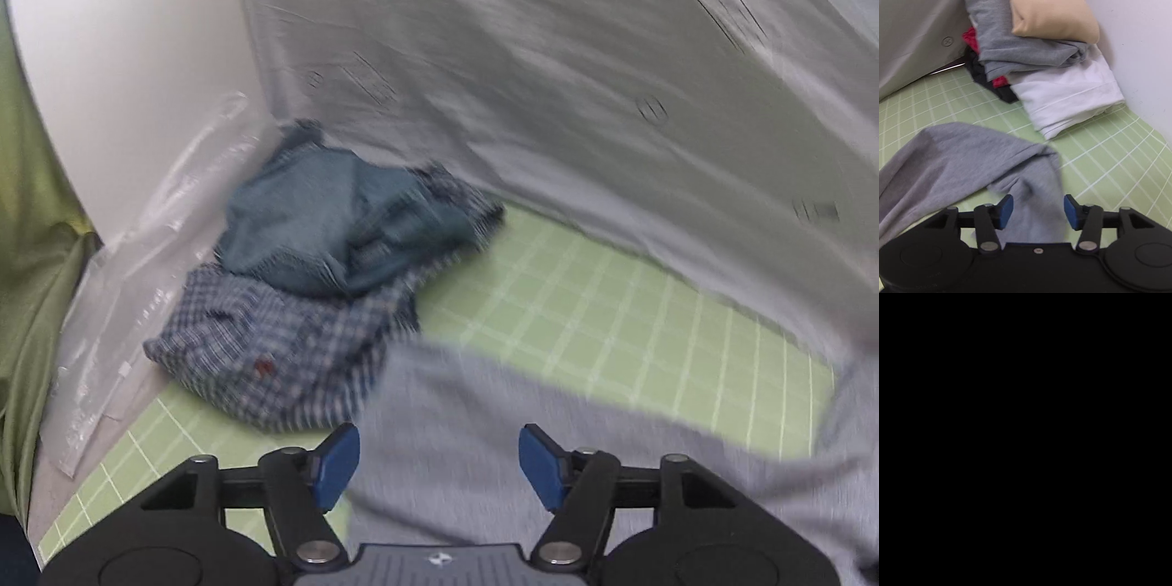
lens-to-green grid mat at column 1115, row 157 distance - 25 cm
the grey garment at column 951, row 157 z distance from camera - 23 cm
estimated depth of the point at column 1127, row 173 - 24 cm
